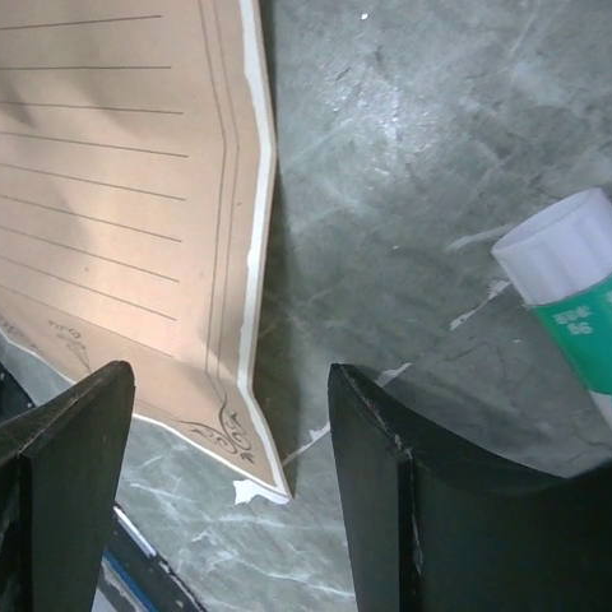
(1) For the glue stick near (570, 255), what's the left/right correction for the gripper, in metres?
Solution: right 0.057
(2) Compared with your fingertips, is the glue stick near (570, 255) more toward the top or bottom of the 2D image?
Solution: top
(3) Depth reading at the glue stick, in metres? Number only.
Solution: 0.088
